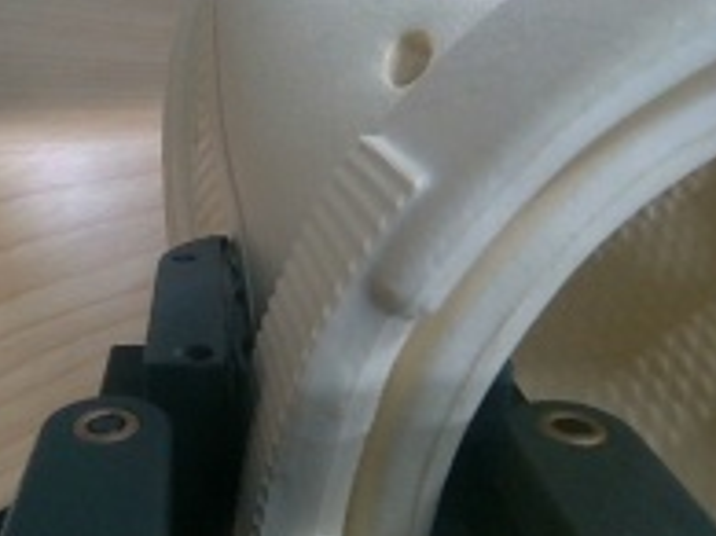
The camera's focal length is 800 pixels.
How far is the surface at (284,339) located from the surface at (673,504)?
Roughly 3.7cm.

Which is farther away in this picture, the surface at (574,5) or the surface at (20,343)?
The surface at (20,343).

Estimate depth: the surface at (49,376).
Roughly 17.8cm.

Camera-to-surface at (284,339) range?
Roughly 7.9cm.

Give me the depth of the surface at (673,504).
Roughly 6.9cm.

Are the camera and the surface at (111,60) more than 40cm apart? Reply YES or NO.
NO.

